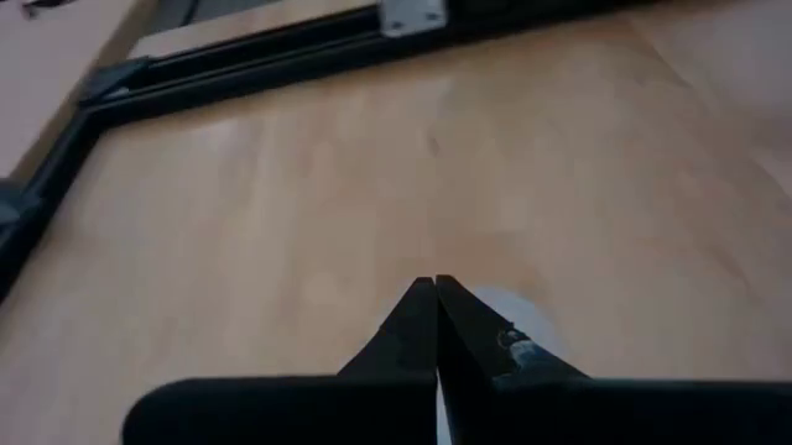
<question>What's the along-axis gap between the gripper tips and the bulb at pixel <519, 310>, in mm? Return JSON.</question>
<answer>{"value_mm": 69}</answer>
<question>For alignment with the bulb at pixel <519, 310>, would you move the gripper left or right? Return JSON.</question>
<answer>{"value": "right"}</answer>
